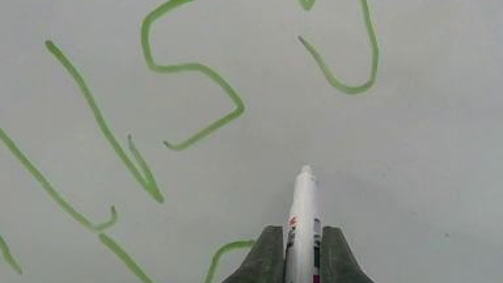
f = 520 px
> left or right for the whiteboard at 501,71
right
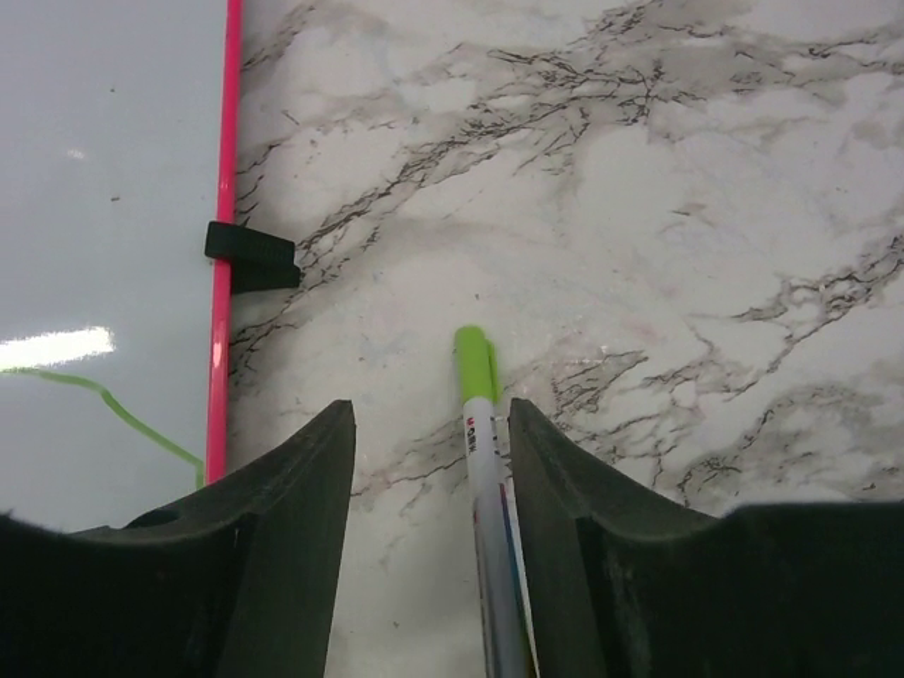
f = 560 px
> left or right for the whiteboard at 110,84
left
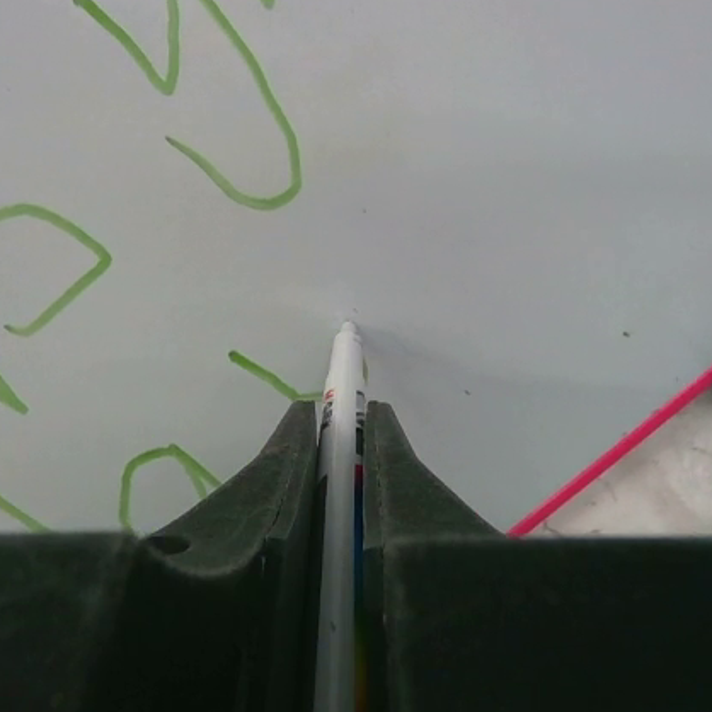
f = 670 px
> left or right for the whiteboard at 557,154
right
